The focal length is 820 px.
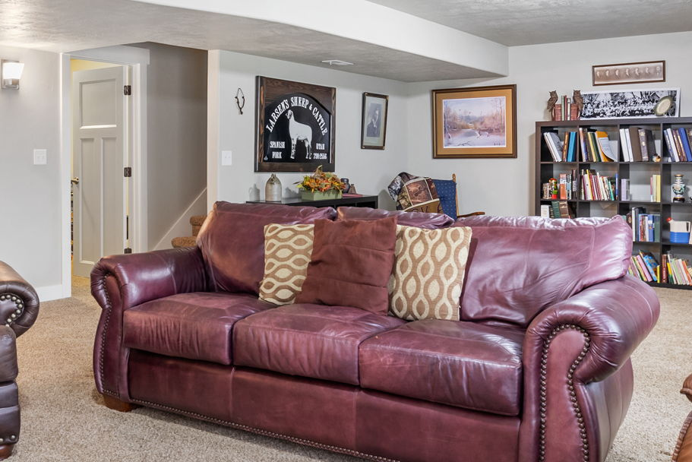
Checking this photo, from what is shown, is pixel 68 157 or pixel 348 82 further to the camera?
pixel 348 82

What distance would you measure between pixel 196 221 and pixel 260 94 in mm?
1221

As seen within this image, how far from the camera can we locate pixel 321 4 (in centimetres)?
528

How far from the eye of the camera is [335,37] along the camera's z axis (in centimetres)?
554

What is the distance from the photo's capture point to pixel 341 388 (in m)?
2.96

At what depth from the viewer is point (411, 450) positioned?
283 centimetres

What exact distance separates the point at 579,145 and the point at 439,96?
161 centimetres

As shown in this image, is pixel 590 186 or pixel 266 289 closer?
pixel 266 289

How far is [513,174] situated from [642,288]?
5282mm

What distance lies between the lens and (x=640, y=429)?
139 inches

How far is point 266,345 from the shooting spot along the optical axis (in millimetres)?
3085

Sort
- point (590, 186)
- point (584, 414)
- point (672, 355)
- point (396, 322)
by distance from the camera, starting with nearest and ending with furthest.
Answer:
point (584, 414) → point (396, 322) → point (672, 355) → point (590, 186)

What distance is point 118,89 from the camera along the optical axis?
22.2 feet

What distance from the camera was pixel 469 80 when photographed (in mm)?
8362

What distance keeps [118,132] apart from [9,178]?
1237 mm

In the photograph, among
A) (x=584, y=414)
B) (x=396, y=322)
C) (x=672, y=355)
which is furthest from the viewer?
(x=672, y=355)

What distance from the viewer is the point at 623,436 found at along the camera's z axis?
3.45 m

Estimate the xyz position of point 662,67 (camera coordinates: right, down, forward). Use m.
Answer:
(2.76, -1.46, 7.49)

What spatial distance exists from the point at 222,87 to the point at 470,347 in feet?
13.3

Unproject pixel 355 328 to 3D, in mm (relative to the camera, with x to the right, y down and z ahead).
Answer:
(25, 344, 3006)

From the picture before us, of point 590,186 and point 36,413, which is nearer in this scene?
point 36,413

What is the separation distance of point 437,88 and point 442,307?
5634mm

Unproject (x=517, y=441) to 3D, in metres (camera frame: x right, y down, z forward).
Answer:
(0.51, 0.64, 2.65)
